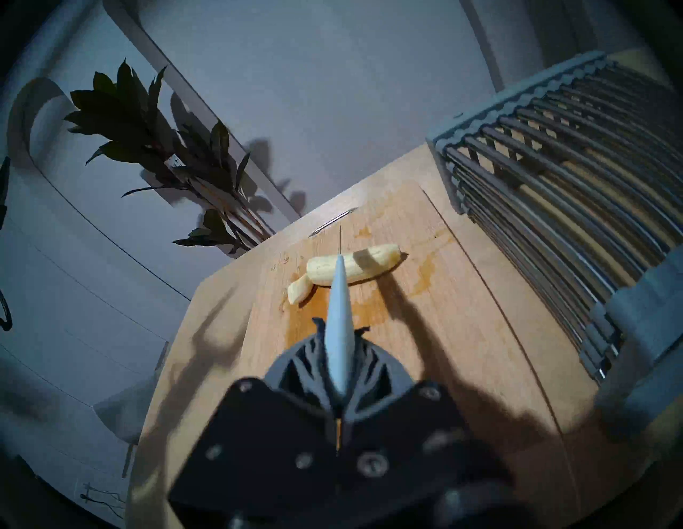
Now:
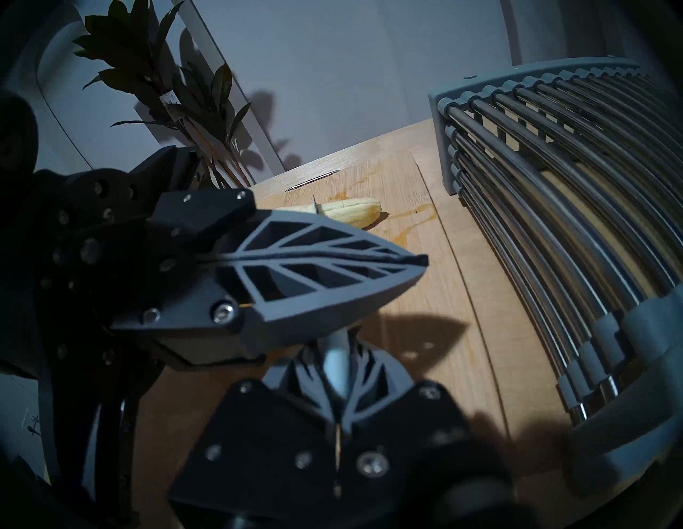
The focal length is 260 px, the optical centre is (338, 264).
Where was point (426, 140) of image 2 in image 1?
[426, 164]
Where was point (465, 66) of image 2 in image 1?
[441, 75]
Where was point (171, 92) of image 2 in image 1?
[174, 156]
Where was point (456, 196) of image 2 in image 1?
[465, 215]
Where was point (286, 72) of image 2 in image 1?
[276, 117]
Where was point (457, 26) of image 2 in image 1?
[426, 38]
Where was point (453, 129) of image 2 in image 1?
[452, 165]
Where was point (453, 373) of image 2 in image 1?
[497, 367]
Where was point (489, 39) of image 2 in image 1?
[458, 43]
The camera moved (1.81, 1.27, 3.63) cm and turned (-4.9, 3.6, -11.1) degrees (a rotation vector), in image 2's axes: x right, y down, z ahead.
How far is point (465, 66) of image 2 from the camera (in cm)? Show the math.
Same point in image 1: (441, 75)
Lens distortion: too large to triangulate
Depth ≈ 101.2 cm
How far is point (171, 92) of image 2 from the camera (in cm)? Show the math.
Same point in image 1: (174, 156)
Lens distortion: too large to triangulate
Depth ≈ 97.5 cm
